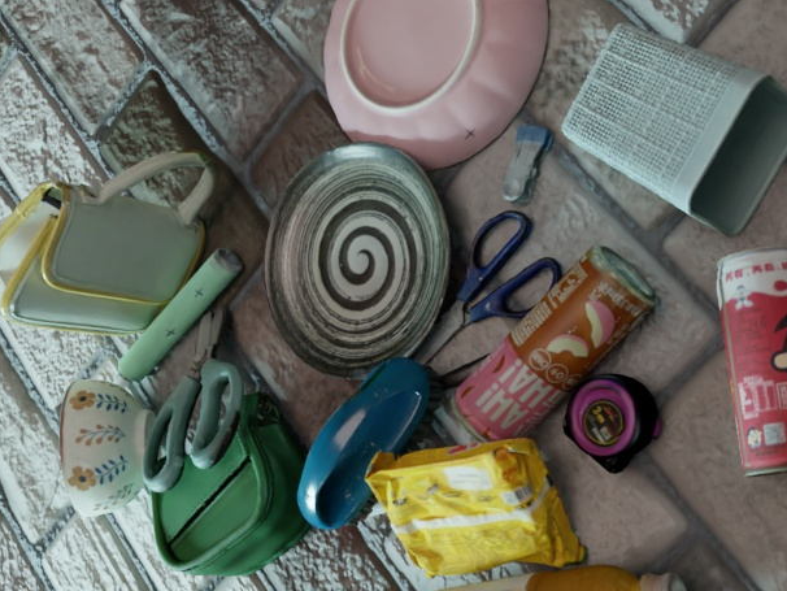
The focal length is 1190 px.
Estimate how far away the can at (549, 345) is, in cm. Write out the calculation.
Opposite edges: (632, 264), (459, 443)
True size parallel to the image plane: about 16.6 cm
Size in the image = sqrt((632 - 459)^2 + (443 - 264)^2) = 249 px
Depth = focal length * true size / size in the image = 1190 * 16.6 / 249 = 79.3 cm
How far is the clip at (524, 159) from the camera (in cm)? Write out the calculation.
Opposite edges: (537, 124), (516, 205)
True size parallel to the image plane: about 5.9 cm
Size in the image = sqrt((537 - 516)^2 + (205 - 124)^2) = 84 px
Depth = focal length * true size / size in the image = 1190 * 5.9 / 84 = 83.6 cm
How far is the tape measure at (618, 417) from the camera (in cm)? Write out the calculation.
Opposite edges: (581, 384), (644, 448)
True size parallel to the image plane: about 5.9 cm
Size in the image = sqrt((644 - 581)^2 + (448 - 384)^2) = 90 px
Depth = focal length * true size / size in the image = 1190 * 5.9 / 90 = 78.0 cm
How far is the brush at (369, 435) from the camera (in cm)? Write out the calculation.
Opposite edges: (415, 361), (306, 521)
True size parallel to the image plane: about 13.7 cm
Size in the image = sqrt((415 - 306)^2 + (521 - 361)^2) = 194 px
Depth = focal length * true size / size in the image = 1190 * 13.7 / 194 = 84.0 cm
